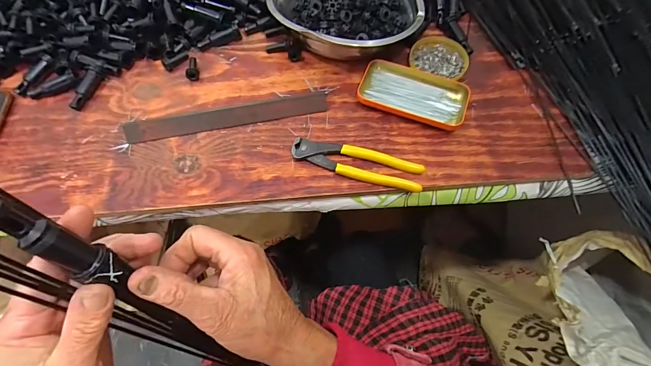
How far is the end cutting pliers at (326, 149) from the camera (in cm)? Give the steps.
Edge pixels: (291, 152), (421, 185)
Physical span across the line of sight ≈ 16.8 cm
Span in pixels = √((421 − 291)² + (185 − 152)²) = 134 px
Focal length ≈ 340 px
Distance = focal length × physical span / span in pixels = 340 × 16.8 / 134 = 42.6 cm
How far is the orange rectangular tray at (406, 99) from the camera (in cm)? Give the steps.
Edge pixels: (361, 78), (466, 110)
Physical span across the line of sight ≈ 15.1 cm
Span in pixels = √((466 − 361)² + (110 − 78)²) = 110 px
Distance = focal length × physical span / span in pixels = 340 × 15.1 / 110 = 46.7 cm
